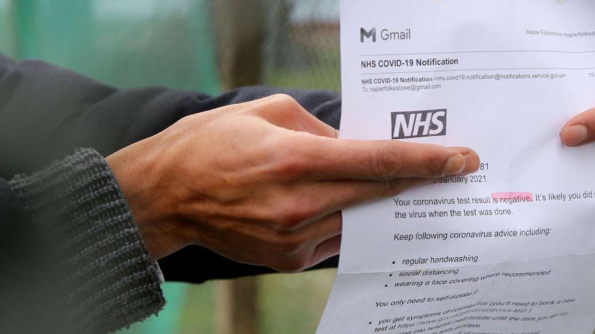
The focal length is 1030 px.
Please report the distance between the lens and the ribbed cuff. Use meters. Roughly is fine. Just the number.
Answer:
0.61
longest dimension the ribbed cuff
Use meters. Roughly is fine. Just the number.
Answer:
0.11
How far is the printed document from me, looking through this camera (meters)? Roughly is fine. Just the number.
Answer:
0.62
